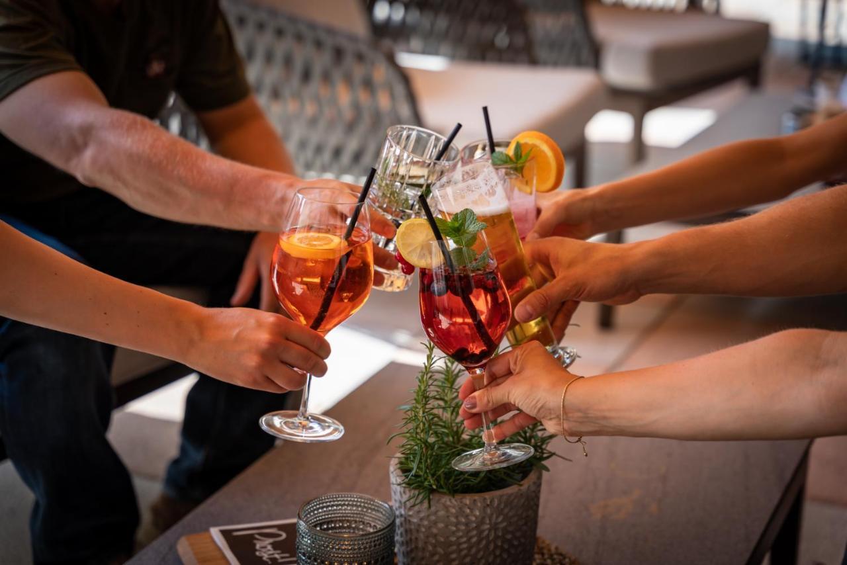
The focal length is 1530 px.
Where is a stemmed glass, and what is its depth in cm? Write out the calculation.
Pixel: (320, 286)
Edge pixels: (300, 438), (333, 190)
Span in the image = √((333 − 300)² + (438 − 190)²) = 250 px
Actual span ≈ 21.3 cm
Depth = focal length × actual span / span in the image = 1530 × 21.3 / 250 = 130.4 cm
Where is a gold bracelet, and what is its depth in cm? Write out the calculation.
Pixel: (563, 417)
Edge pixels: (568, 381), (586, 456)
Span in the image = √((586 − 568)² + (456 − 381)²) = 77 px
Actual span ≈ 6.5 cm
Depth = focal length × actual span / span in the image = 1530 × 6.5 / 77 = 129.2 cm
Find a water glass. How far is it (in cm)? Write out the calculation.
Pixel: (405, 183)
Edge pixels: (381, 288), (418, 127)
Span in the image = √((418 − 381)² + (288 − 127)²) = 165 px
Actual span ≈ 15.2 cm
Depth = focal length × actual span / span in the image = 1530 × 15.2 / 165 = 140.9 cm
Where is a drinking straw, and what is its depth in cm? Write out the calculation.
Pixel: (345, 257)
Edge pixels: (316, 329), (372, 167)
Span in the image = √((372 − 316)² + (329 − 167)²) = 171 px
Actual span ≈ 14.6 cm
Depth = focal length × actual span / span in the image = 1530 × 14.6 / 171 = 130.6 cm
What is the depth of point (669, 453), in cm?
153.9
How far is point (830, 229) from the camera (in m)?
1.478
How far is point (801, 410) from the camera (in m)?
1.168
